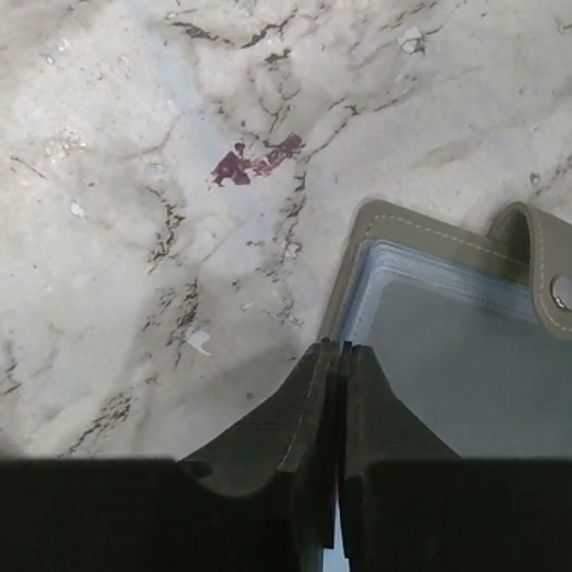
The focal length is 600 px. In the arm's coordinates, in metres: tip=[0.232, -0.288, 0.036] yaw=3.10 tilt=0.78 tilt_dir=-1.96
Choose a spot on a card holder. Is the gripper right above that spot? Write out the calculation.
Card holder: at (496, 337)
Where the gripper would land: (318, 337)
Error right in the image ≈ 0.051 m
Error up in the image ≈ -0.001 m
Image right, in the arm's axes = (cos(yaw), sin(yaw)) = (cos(3.10), sin(3.10)) = (-0.999, 0.042)
Image up, in the arm's axes = (-sin(yaw), cos(yaw)) = (-0.042, -0.999)
Move = error right · image right + error up · image up = 0.051 · (-0.999, 0.042) + (-0.001) · (-0.042, -0.999) = (-0.051, 0.003) m
New position = tip + move = (0.232, -0.288) + (-0.051, 0.003) = (0.181, -0.285) m
Distance to move = √((-0.051)² + 0.003²) = 0.051 m
Lined up (within 0.02 m)? 0.051 ≥ 0.02, so no
